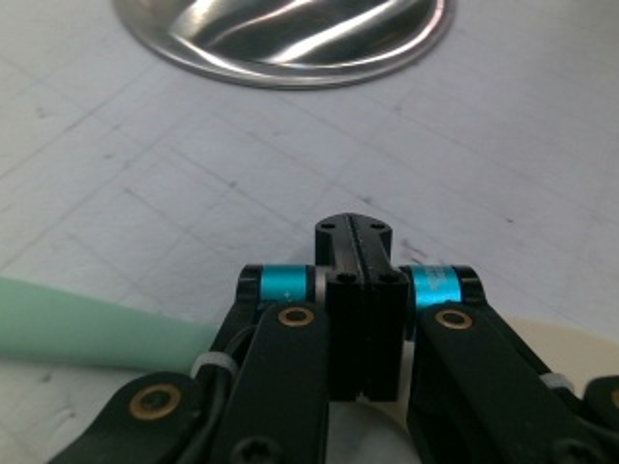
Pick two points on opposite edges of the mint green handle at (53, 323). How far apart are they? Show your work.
Real size ~ 1.7 cm
Edge pixels: (47, 361), (59, 290)
Size in the image = sqrt((59 - 47)**2 + (361 - 290)**2) = 72 px
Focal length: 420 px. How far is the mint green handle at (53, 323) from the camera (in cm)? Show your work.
Depth = focal length * real size / size in the image = 420 * 1.7 / 72 = 9.9 cm
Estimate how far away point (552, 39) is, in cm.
17.7
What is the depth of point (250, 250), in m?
0.115
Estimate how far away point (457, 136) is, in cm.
14.3
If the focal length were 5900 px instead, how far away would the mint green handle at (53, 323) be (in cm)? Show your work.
Depth = focal length * real size / size in the image = 5900 * 1.7 / 72 = 139.3 cm
